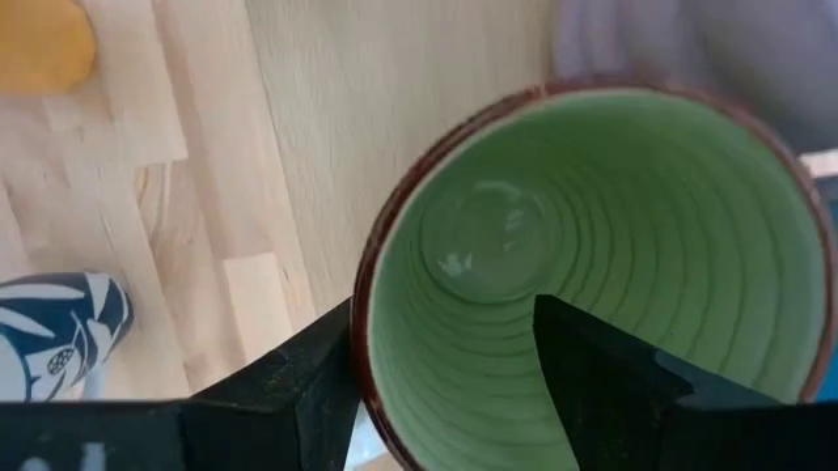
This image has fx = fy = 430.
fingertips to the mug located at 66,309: 27.5 centimeters.
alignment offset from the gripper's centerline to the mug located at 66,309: 22.8 centimeters left, 7.7 centimeters down.
